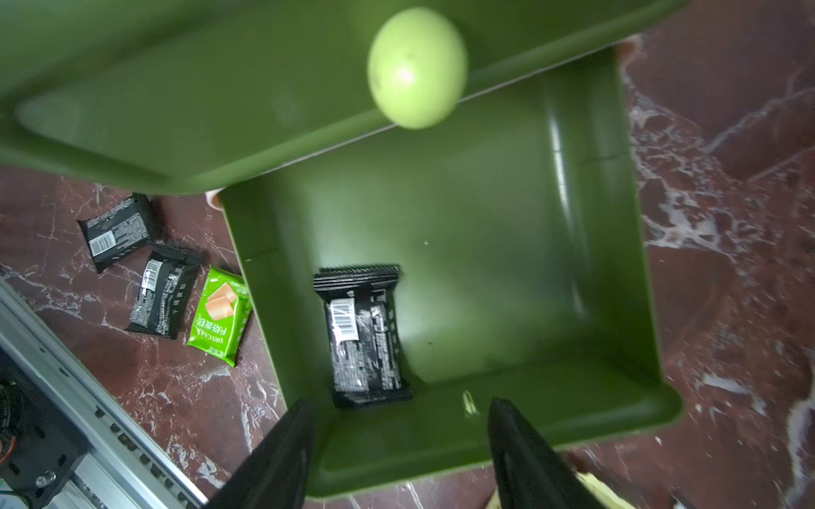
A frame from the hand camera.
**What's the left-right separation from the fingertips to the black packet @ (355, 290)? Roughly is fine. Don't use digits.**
left three centimetres

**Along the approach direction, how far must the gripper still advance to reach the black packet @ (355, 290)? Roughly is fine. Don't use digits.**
nine centimetres

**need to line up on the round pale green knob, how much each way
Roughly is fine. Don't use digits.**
right zero centimetres / up ten centimetres

